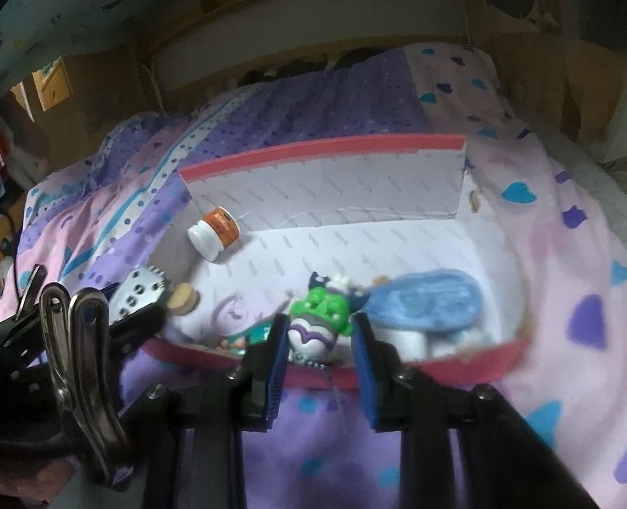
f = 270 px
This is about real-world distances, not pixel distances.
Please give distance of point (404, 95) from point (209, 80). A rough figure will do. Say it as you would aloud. One hundred thirty-six centimetres
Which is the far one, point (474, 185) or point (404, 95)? Point (404, 95)
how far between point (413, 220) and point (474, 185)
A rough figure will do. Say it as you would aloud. Seven centimetres
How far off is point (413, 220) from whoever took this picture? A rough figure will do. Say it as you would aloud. Twenty-five centimetres
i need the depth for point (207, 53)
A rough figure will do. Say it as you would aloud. One hundred seventeen centimetres
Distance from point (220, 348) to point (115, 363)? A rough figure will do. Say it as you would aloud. Ten centimetres
